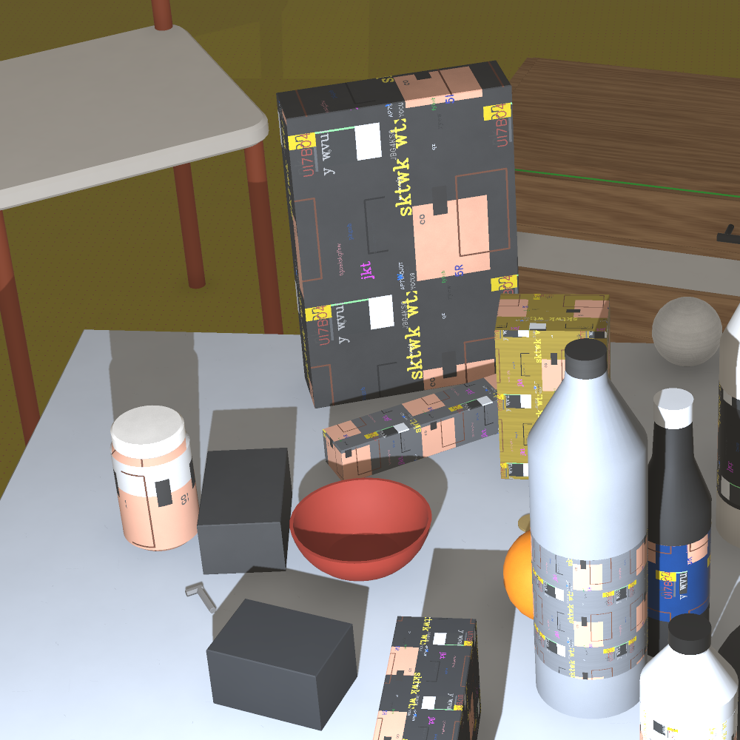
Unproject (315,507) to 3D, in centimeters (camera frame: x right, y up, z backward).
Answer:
(-4.7, -11.9, -188.4)

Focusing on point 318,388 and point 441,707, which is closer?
point 441,707

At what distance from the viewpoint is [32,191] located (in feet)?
9.614

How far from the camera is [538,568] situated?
1.633 meters

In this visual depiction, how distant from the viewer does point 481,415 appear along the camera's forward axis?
78.53 inches

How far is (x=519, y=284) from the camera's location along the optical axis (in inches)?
111.16

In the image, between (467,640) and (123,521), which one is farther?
(123,521)

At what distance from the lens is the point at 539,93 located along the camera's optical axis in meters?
2.991

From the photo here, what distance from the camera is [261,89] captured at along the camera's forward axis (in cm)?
419.8

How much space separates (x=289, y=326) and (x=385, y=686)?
1.894 m

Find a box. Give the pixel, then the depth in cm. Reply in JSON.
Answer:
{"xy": [413, 430], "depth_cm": 196.8}

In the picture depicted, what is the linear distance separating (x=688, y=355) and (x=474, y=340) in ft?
0.664

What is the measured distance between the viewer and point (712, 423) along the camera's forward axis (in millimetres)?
2004

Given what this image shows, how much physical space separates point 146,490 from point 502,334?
333mm

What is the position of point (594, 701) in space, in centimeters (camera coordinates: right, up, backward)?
(17.3, -25.5, -167.1)

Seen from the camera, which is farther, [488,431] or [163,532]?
[488,431]

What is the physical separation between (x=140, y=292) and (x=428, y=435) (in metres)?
1.664

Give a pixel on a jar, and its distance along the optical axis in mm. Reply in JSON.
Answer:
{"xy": [155, 478], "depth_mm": 1850}

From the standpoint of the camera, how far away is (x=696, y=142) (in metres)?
2.837
